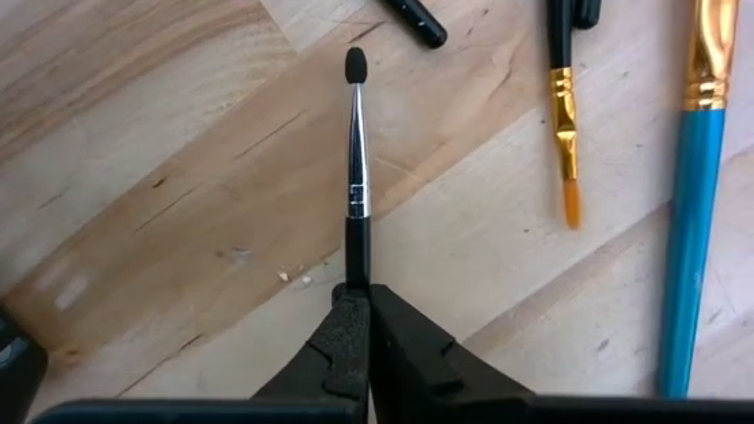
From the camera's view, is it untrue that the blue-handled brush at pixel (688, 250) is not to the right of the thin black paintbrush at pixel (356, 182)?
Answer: yes
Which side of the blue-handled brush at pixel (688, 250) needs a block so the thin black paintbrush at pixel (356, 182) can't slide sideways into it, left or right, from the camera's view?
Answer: left
